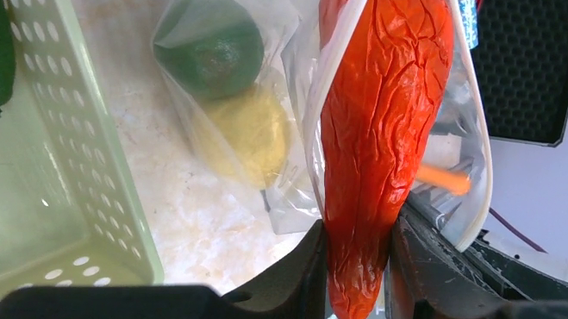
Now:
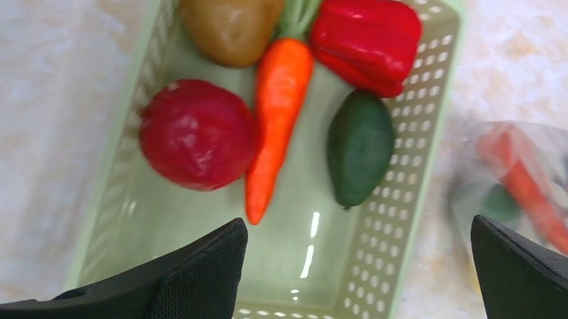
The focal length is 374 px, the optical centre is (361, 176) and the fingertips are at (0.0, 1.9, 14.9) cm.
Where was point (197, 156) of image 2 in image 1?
out of view
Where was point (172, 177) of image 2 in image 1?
out of view
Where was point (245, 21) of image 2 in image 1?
out of view
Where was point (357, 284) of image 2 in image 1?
[91, 204]
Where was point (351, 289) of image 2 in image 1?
[91, 212]
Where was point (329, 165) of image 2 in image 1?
out of view
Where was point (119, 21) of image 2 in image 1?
out of view
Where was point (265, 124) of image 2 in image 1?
out of view
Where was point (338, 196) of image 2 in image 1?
out of view
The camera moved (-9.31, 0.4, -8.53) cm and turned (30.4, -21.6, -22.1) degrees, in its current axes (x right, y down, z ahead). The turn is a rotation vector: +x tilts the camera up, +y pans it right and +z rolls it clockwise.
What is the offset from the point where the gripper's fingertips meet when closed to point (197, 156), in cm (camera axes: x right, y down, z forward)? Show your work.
Same point in image 1: out of view, so can't triangulate
Depth by eye: about 22.4 cm
Right of the camera = (x - centre x) * depth / focal length = (197 - 361) * 22.4 / 374 = -9.8 cm
Down from the camera = (y - centre y) * depth / focal length = (156 - 176) * 22.4 / 374 = -1.2 cm
Offset = (right, down, depth) - fingertips = (-9.8, -1.2, 22.4) - (0.0, 1.9, 14.9) = (-9.8, -3.1, 7.5) cm
Between the fingers? no
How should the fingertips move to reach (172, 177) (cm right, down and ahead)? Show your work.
Same point in image 1: out of view, so can't triangulate
Depth by eye: about 23.2 cm
Right of the camera = (x - centre x) * depth / focal length = (172 - 361) * 23.2 / 374 = -11.7 cm
Down from the camera = (y - centre y) * depth / focal length = (177 - 176) * 23.2 / 374 = 0.1 cm
Offset = (right, down, depth) - fingertips = (-11.7, 0.1, 23.2) - (0.0, 1.9, 14.9) = (-11.7, -1.8, 8.3) cm
Between the fingers? no
